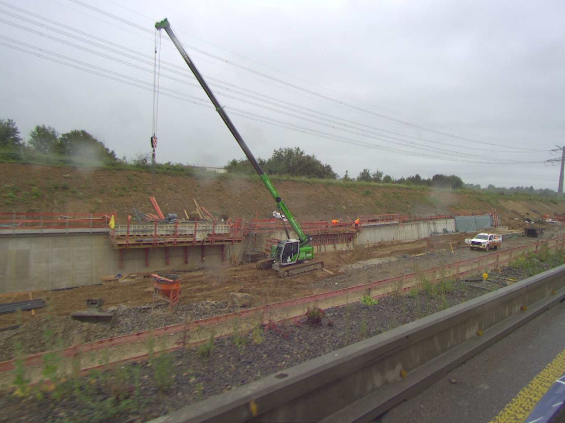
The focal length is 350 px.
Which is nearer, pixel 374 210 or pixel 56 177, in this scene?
pixel 56 177

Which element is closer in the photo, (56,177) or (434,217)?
(56,177)

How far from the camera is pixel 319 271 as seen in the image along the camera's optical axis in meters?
29.0

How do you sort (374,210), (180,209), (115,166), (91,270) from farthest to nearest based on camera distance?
(374,210)
(115,166)
(180,209)
(91,270)

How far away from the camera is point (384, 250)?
39.4 meters

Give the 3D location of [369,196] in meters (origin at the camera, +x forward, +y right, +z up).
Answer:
(59.69, 14.89, 2.46)

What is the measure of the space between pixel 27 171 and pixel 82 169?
15.7ft

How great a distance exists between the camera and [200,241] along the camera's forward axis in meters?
31.1

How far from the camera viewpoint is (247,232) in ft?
120

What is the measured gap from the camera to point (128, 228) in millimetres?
29210

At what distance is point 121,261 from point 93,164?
15.0 metres

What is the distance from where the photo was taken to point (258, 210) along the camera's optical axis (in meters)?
36.5

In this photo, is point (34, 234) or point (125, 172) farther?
point (125, 172)

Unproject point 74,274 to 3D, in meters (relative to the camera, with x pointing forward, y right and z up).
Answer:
(26.98, -15.86, -4.64)

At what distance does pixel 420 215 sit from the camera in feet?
203

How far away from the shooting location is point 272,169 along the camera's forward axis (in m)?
62.8

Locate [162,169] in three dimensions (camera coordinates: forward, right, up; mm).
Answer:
(42304, -14350, 4894)

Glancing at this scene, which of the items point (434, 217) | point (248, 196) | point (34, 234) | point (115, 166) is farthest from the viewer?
point (434, 217)

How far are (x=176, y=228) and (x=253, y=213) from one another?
13390 millimetres

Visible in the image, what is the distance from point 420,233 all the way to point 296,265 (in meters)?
36.3

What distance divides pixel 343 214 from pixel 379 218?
16.5ft

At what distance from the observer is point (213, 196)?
41.6 meters

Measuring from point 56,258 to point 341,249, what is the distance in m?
30.8
